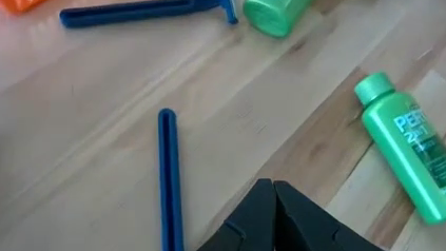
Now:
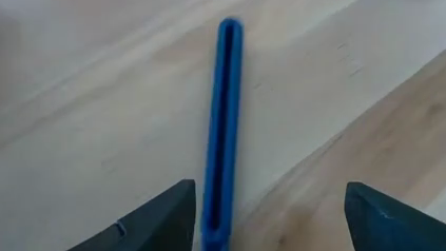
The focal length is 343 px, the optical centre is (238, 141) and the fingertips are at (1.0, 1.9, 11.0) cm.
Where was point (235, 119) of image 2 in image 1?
[177, 181]
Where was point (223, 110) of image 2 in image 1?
[167, 174]
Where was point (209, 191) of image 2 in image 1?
[165, 233]
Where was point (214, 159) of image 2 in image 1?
[166, 210]
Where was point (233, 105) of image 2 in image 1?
[175, 171]
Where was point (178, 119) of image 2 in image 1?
[137, 187]
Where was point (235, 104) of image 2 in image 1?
[176, 170]
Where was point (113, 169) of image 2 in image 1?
[95, 229]
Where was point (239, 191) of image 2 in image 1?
[187, 231]
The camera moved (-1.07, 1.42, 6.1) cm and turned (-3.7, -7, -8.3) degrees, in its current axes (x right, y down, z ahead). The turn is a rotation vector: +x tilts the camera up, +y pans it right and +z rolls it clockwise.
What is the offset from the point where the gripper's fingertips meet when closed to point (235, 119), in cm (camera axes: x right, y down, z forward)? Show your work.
Match in image 1: (177, 181)
Lens distortion: small
Corrected for the turn = (177, 181) rotated by (3.7, 7, 8.3) degrees = (216, 152)
Disparity in y = 152 - 119 = 33 px
Pixels from centre = 152 - 141 = 11 px
Depth = (focal length * move down - pixels from centre * move ahead) / disparity = (343 * 1.42 - 11 * 6.1) / 33 = (487.06 - 67.1) / 33 = 419.96 / 33 = 12.7 cm
Right of the camera = (x - centre x) * depth / focal length = (235 - 238) * 12.7 / 343 = -0.1 cm
Down from the camera = (y - centre y) * depth / focal length = (119 - 141) * 12.7 / 343 = -0.8 cm
Offset = (right, down, depth) - fingertips = (-0.1, -0.8, 12.7) - (1.0, 1.9, 11.0) = (-1.1, -2.7, 1.7) cm
Is that point where the fingertips would close? no
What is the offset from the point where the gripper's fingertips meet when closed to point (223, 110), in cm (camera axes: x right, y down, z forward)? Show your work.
Match in image 1: (167, 174)
Lens distortion: small
Corrected for the turn = (167, 174) rotated by (3.7, 7, 8.3) degrees = (208, 144)
Disparity in y = 144 - 110 = 34 px
Pixels from centre = 144 - 141 = 3 px
Depth = (focal length * move down - pixels from centre * move ahead) / disparity = (343 * 1.42 - 3 * 6.1) / 34 = (487.06 - 18.3) / 34 = 468.76 / 34 = 13.8 cm
Right of the camera = (x - centre x) * depth / focal length = (223 - 238) * 13.8 / 343 = -0.6 cm
Down from the camera = (y - centre y) * depth / focal length = (110 - 141) * 13.8 / 343 = -1.2 cm
Offset = (right, down, depth) - fingertips = (-0.6, -1.2, 13.8) - (1.0, 1.9, 11.0) = (-1.6, -3.1, 2.8) cm
Is that point where the fingertips would close? no
